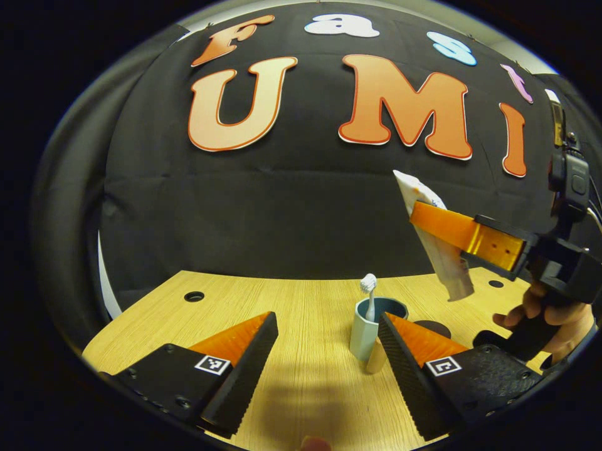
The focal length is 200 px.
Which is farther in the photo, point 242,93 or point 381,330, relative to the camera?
point 242,93

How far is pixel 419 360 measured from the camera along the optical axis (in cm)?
6.5

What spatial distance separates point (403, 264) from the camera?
0.51 meters

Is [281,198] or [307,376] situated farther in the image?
[281,198]

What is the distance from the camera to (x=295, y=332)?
1.085 feet

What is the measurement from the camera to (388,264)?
513 mm

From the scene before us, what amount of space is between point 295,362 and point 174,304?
338 mm

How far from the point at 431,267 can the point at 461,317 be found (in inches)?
9.53

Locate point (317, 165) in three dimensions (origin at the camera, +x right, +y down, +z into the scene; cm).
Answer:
(3.5, -15.6, 43.9)

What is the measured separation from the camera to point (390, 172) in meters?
0.43

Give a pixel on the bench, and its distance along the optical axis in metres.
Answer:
(300, 313), 0.395 metres

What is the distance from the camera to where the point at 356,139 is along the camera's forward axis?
40.6 cm

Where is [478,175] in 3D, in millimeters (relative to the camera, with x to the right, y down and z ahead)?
(496, -171, 386)

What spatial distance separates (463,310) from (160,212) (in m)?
0.88

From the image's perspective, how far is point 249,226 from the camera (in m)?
0.50

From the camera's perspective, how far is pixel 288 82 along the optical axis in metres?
0.37

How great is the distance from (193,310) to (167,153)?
479 mm
